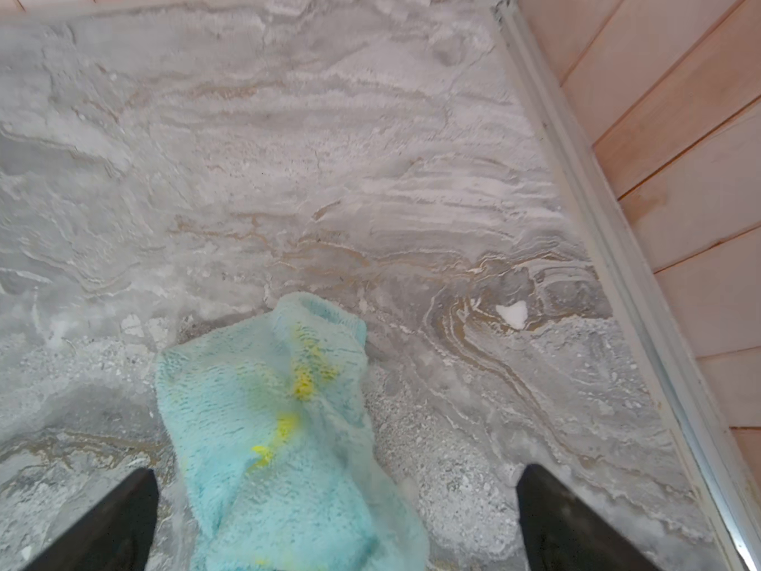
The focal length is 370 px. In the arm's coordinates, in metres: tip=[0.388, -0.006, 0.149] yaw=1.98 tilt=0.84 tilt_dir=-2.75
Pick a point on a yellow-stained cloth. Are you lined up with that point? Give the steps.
Yellow-stained cloth: pixel (290, 456)
Going straight down, the gripper lands at: (349, 468)
Offset right in the picture ≈ -0.025 m
Offset up in the picture ≈ 0.004 m
Picture right, in the arm's axes = (cos(yaw), sin(yaw)) = (cos(1.98), sin(1.98)) = (-0.398, 0.917)
Picture up, in the arm's axes = (-sin(yaw), cos(yaw)) = (-0.917, -0.398)
Move = offset right × picture right + offset up × picture up = -0.025 × (-0.398, 0.917) + 0.004 × (-0.917, -0.398) = (0.006, -0.025) m
Target = tip + move = (0.388, -0.006) + (0.006, -0.025) = (0.394, -0.031) m
Distance to move = √(0.006² + (-0.025)²) = 0.026 m
Lined up (within 0.02 m)? 0.026 ≥ 0.02, so no
